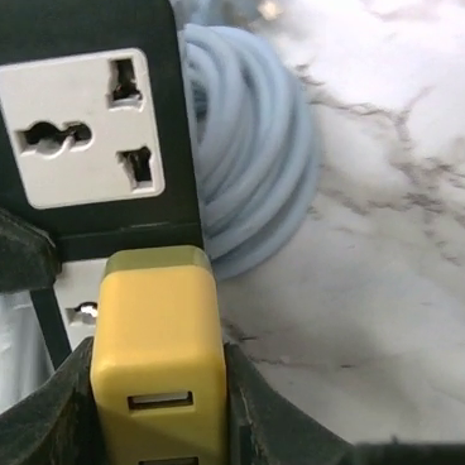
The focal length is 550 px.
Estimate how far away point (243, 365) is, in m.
0.120
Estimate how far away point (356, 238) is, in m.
0.222
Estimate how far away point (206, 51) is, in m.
0.240
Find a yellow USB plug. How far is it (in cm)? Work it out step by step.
Position in the image: (158, 377)
Edge pixels: (91, 378), (224, 366)
Span in pixels = sqrt((224 - 91)^2 + (378 - 366)^2) = 134 px
Real span: about 2.7 cm
Depth = focal length * real span / span in pixels = 550 * 2.7 / 134 = 11.1 cm
